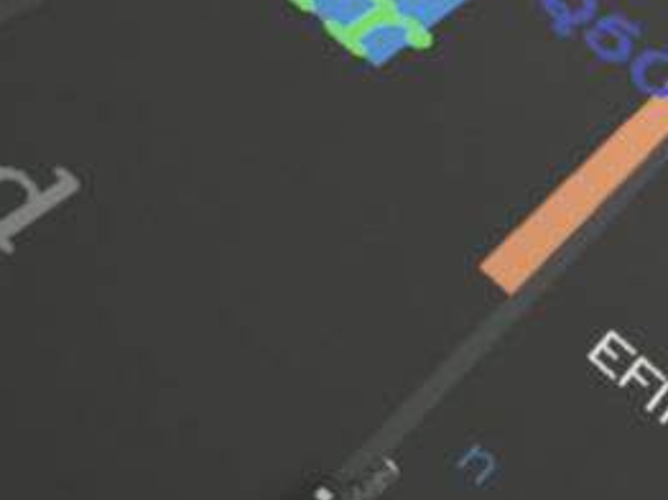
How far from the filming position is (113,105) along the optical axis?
0.236m

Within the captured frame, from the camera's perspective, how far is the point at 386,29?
0.888 feet

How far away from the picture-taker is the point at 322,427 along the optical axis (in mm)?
214

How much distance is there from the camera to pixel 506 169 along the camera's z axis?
260mm

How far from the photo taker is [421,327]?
232mm

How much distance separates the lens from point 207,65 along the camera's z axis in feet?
0.817

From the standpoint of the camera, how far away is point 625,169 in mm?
271

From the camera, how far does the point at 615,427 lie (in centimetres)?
23.4
